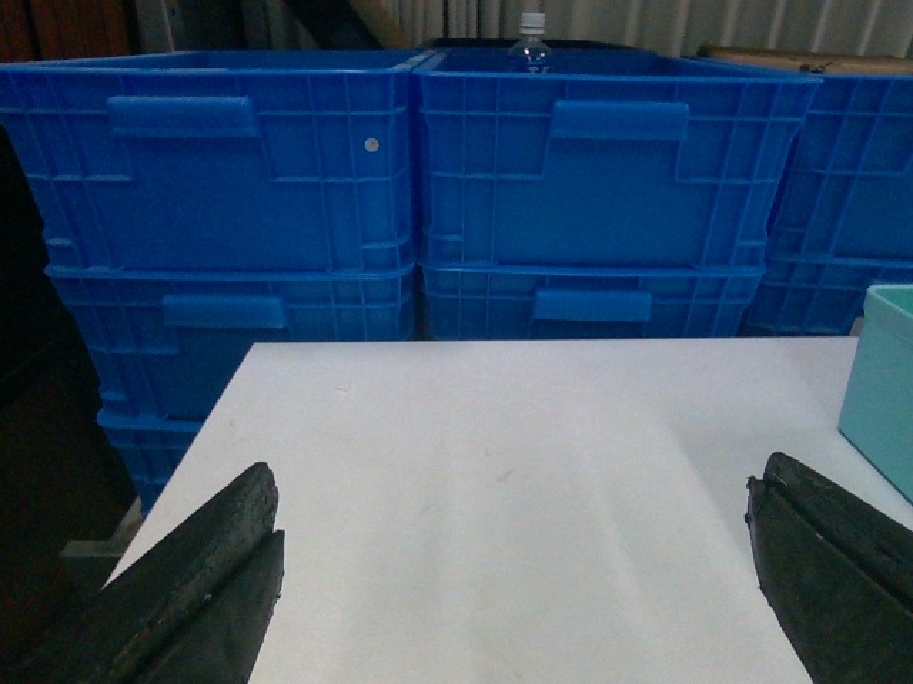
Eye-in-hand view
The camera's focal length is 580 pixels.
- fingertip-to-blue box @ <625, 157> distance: 426mm
